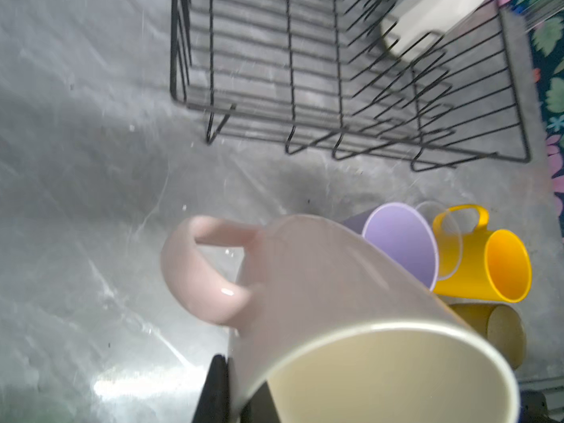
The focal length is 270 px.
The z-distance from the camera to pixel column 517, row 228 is 22.1 inches.
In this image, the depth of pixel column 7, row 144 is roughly 9.0 inches.
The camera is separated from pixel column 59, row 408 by 8.4 inches.
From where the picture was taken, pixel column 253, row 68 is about 14.5 inches away.
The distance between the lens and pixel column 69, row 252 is 9.4 inches.
